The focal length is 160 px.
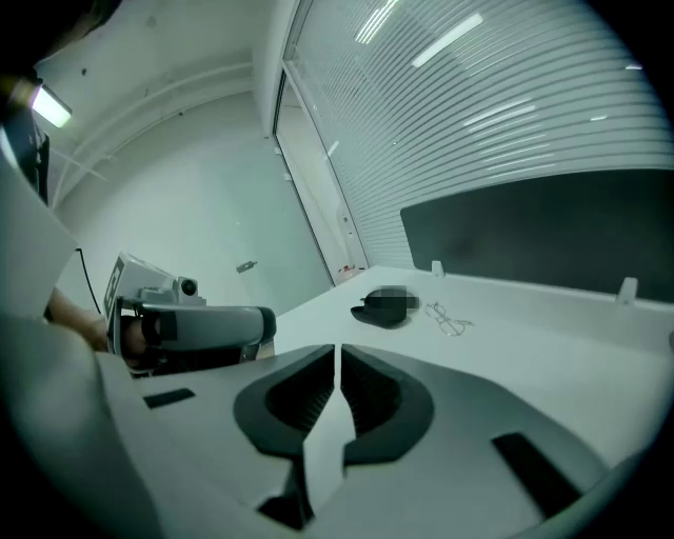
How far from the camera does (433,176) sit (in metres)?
0.396

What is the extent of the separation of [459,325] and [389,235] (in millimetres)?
481

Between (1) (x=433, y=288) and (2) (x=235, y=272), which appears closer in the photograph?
(1) (x=433, y=288)

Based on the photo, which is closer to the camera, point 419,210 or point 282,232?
point 419,210

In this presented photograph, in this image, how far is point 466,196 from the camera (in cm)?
30.1

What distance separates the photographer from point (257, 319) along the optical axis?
0.090 meters

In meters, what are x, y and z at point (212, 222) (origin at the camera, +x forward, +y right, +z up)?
(1.297, -1.230, 0.446)

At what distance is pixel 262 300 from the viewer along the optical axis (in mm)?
1517

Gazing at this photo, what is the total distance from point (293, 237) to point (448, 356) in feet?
5.166

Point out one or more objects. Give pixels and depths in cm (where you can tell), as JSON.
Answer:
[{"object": "case", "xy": [384, 308], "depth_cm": 41.1}, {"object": "glasses", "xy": [448, 322]}]

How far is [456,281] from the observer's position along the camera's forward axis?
15.88 inches

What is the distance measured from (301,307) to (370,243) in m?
0.466

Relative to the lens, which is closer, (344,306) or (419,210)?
(419,210)

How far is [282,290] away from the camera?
62.15 inches

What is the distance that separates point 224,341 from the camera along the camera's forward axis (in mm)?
75

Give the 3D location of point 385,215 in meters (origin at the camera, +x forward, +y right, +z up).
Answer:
(0.634, 0.205, 0.222)

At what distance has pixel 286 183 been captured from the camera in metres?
1.512

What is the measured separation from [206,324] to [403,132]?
2.069 feet
